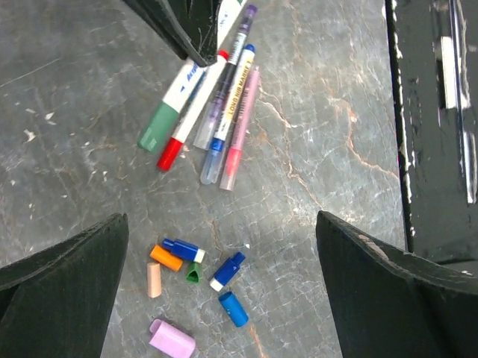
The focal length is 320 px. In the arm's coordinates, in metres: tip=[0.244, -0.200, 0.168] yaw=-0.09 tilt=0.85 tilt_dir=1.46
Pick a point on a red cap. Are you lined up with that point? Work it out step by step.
Red cap: at (172, 148)
Where the gripper would land, going straight down: (218, 194)
Error right in the picture ≈ -0.041 m
Error up in the picture ≈ 0.043 m
Picture right, in the arm's axes = (cos(yaw), sin(yaw)) = (cos(-0.09), sin(-0.09)) = (0.996, -0.090)
Picture up, in the arm's axes = (-sin(yaw), cos(yaw)) = (0.090, 0.996)
Move = error right * picture right + error up * picture up = -0.041 * (0.996, -0.090) + 0.043 * (0.090, 0.996) = (-0.037, 0.047) m
Goal = tip + move = (0.244, -0.200) + (-0.037, 0.047) = (0.207, -0.153) m
Length of the move = sqrt((-0.037)^2 + 0.047^2) = 0.060 m
Lined up (within 0.02 m)? 0.060 >= 0.02, so no
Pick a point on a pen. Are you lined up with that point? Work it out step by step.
Pen: at (249, 96)
Where the gripper would land, going straight down: (218, 194)
Error right in the picture ≈ 0.030 m
Error up in the picture ≈ 0.091 m
Picture right, in the arm's axes = (cos(yaw), sin(yaw)) = (cos(-0.09), sin(-0.09)) = (0.996, -0.090)
Picture up, in the arm's axes = (-sin(yaw), cos(yaw)) = (0.090, 0.996)
Move = error right * picture right + error up * picture up = 0.030 * (0.996, -0.090) + 0.091 * (0.090, 0.996) = (0.038, 0.088) m
Goal = tip + move = (0.244, -0.200) + (0.038, 0.088) = (0.282, -0.112) m
Length of the move = sqrt(0.038^2 + 0.088^2) = 0.096 m
Lined up (within 0.02 m)? 0.096 >= 0.02, so no
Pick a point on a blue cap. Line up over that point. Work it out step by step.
Blue cap: at (228, 300)
Where the gripper would land, going straight down: (218, 194)
Error right in the picture ≈ 0.008 m
Error up in the picture ≈ -0.098 m
Picture right, in the arm's axes = (cos(yaw), sin(yaw)) = (cos(-0.09), sin(-0.09)) = (0.996, -0.090)
Picture up, in the arm's axes = (-sin(yaw), cos(yaw)) = (0.090, 0.996)
Move = error right * picture right + error up * picture up = 0.008 * (0.996, -0.090) + (-0.098) * (0.090, 0.996) = (-0.001, -0.098) m
Goal = tip + move = (0.244, -0.200) + (-0.001, -0.098) = (0.243, -0.298) m
Length of the move = sqrt((-0.001)^2 + (-0.098)^2) = 0.098 m
Lined up already (within 0.02 m)? 0.098 >= 0.02, so no
